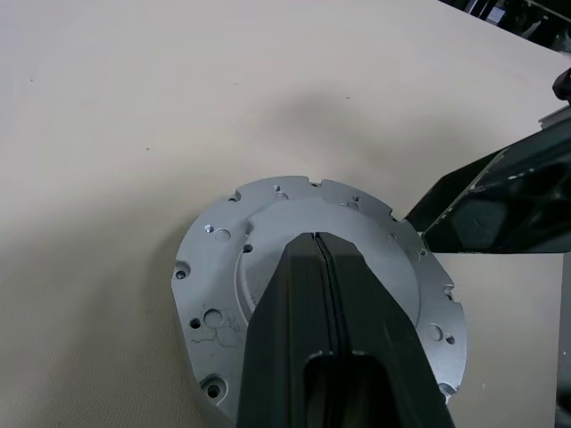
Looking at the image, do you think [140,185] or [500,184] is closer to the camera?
[500,184]

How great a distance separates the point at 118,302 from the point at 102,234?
28 mm

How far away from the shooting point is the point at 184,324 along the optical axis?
86 mm

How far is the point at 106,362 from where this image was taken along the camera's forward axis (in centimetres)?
10.6

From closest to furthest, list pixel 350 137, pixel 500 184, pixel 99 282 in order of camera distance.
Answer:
pixel 500 184
pixel 99 282
pixel 350 137

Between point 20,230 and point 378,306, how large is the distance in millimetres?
128

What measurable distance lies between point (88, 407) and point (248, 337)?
66 millimetres

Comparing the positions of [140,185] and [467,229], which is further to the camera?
[140,185]

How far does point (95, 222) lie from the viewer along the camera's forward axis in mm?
133

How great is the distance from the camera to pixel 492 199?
0.099m

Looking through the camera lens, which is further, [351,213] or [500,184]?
[351,213]

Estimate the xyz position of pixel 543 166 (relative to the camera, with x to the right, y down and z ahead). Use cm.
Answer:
(6.8, -1.3, 9.0)

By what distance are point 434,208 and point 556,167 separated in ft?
0.137

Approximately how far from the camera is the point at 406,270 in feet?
0.366

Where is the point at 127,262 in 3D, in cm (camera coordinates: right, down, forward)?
(-5.7, 1.7, 12.6)

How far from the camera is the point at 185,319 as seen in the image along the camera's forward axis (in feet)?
0.286

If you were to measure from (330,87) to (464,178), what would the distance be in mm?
136

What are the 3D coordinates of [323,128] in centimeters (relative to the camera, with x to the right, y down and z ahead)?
(2.2, -5.0, 20.1)

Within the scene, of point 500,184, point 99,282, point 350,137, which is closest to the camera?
point 500,184

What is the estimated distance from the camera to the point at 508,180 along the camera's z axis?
0.094 m

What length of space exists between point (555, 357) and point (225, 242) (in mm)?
144

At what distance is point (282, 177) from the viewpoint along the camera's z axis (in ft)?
0.434

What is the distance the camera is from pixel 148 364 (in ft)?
0.356
